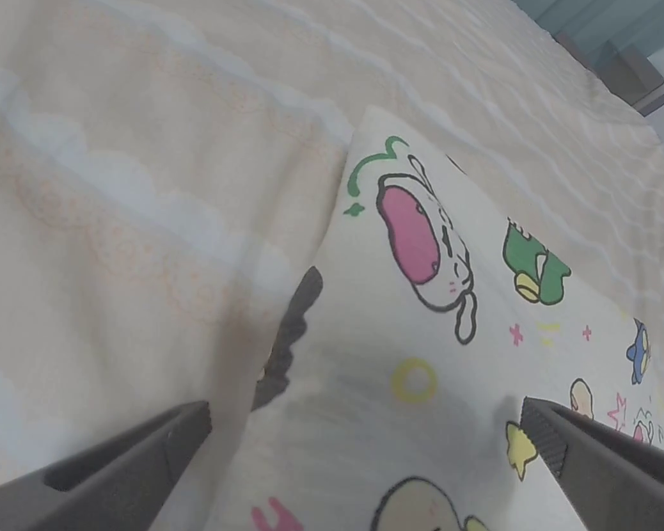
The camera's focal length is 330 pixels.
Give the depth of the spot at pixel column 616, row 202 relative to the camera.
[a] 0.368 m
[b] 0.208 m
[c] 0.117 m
[a]
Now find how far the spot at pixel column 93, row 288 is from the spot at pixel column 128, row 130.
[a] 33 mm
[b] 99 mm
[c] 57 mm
[c]
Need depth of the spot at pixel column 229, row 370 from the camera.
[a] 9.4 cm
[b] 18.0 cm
[a]
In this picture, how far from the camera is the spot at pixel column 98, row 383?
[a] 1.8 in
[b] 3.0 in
[b]
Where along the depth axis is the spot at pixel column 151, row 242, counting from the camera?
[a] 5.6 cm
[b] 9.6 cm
[b]
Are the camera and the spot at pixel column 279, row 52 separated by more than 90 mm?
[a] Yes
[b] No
[a]
